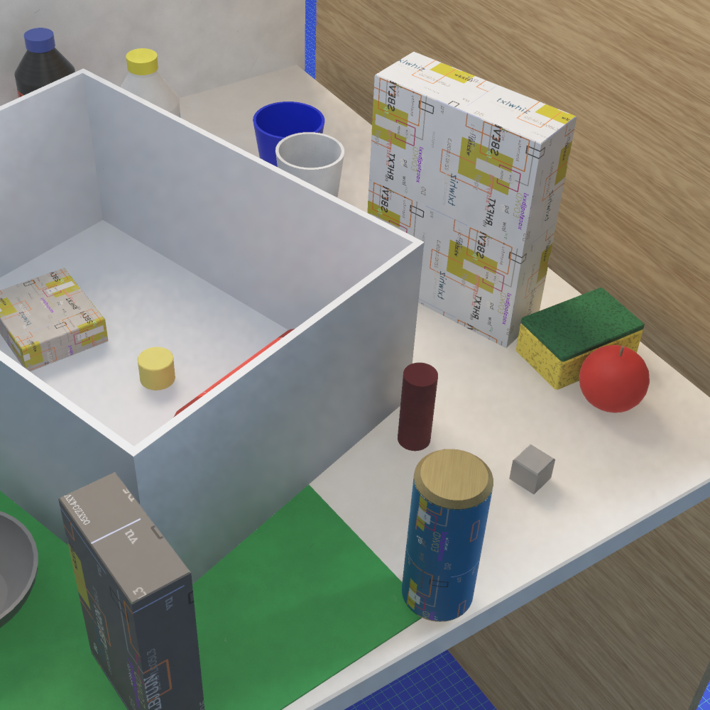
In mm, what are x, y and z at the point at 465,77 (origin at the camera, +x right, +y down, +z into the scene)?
(95, -239, 975)

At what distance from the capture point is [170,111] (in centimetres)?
112.2

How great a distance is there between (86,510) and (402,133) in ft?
1.54

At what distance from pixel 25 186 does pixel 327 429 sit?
1.301ft

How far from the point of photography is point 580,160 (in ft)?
3.62

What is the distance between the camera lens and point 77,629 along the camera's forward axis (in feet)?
2.64

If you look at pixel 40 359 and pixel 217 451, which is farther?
pixel 40 359

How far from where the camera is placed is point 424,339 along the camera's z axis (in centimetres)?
105.3

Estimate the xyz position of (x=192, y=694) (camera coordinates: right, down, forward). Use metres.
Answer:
(-0.104, 0.217, 0.722)

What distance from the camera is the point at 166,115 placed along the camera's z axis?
100.2 centimetres

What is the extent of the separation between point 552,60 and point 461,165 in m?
0.20

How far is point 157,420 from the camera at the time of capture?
95.6cm

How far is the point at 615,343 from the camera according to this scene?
101.0cm

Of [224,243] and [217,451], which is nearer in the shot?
[217,451]

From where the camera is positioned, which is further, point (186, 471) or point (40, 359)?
point (40, 359)

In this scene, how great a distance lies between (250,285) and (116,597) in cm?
45.1

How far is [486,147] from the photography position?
93.6 cm
